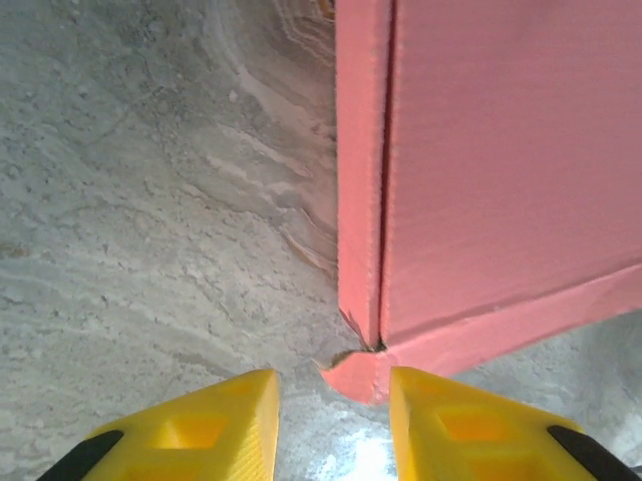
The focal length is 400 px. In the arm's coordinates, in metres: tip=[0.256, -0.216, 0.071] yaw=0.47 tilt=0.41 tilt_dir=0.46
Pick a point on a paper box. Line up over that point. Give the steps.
Paper box: pixel (502, 161)
Where the gripper would land: (265, 273)
Error right in the image ≈ 0.072 m
Error up in the image ≈ 0.040 m
Image right, in the arm's axes = (cos(yaw), sin(yaw)) = (cos(0.47), sin(0.47)) = (0.892, 0.453)
Image up, in the arm's axes = (-sin(yaw), cos(yaw)) = (-0.453, 0.892)
Move = error right · image right + error up · image up = 0.072 · (0.892, 0.453) + 0.040 · (-0.453, 0.892) = (0.046, 0.068) m
Goal = tip + move = (0.256, -0.216) + (0.046, 0.068) = (0.302, -0.148) m
Length of the move = √(0.046² + 0.068²) = 0.082 m
Lined up before the move (within 0.02 m)? 0.082 ≥ 0.02, so no
